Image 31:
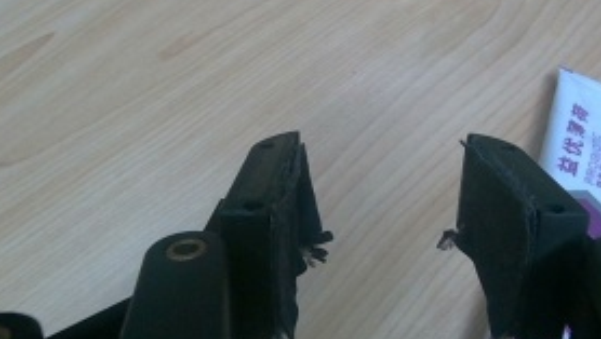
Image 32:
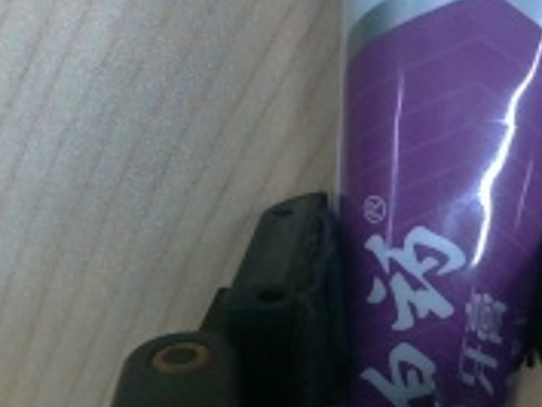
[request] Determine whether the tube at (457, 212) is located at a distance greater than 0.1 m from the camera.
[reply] No.
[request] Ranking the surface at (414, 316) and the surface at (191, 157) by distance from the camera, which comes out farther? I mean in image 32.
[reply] surface at (191, 157)
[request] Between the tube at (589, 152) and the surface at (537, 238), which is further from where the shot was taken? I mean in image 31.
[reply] tube at (589, 152)
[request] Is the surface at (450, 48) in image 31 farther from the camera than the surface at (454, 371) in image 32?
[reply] Yes.
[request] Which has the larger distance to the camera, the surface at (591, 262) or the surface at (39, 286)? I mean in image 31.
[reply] surface at (39, 286)
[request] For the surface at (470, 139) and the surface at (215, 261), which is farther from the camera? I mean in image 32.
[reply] surface at (215, 261)
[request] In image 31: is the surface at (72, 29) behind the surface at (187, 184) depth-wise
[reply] Yes.
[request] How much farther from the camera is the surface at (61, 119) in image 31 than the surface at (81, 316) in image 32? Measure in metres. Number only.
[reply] 0.118
